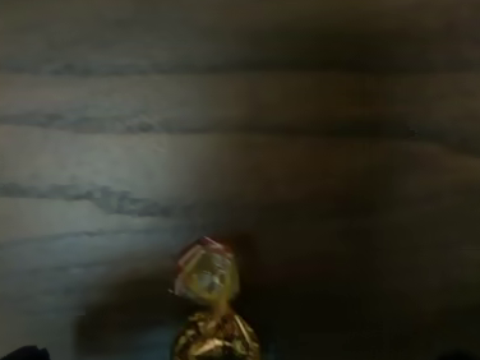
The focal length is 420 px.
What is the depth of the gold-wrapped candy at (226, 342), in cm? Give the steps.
Actual span ≈ 2.1 cm
Endpoints: (175, 342), (258, 342)
Span in pixels = 258 − 175 = 83 px
Depth = focal length × actual span ÷ span in pixels = 420 × 2.1 ÷ 83 = 10.6 cm
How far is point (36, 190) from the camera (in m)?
0.103
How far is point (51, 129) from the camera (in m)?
0.101
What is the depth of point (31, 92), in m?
0.100
